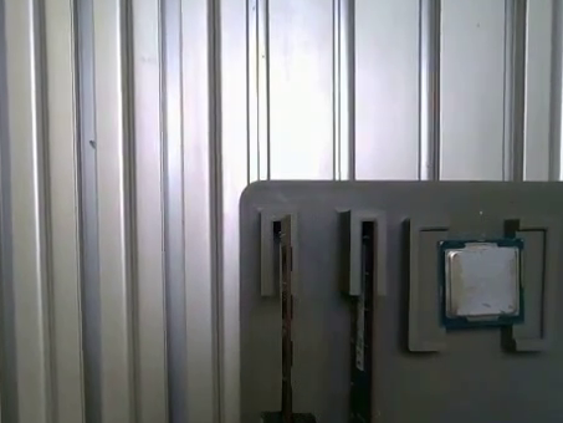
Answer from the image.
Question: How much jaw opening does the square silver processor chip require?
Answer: Approximately 1.3 inches.

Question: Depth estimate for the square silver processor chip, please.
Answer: Approximately 8.2 inches.

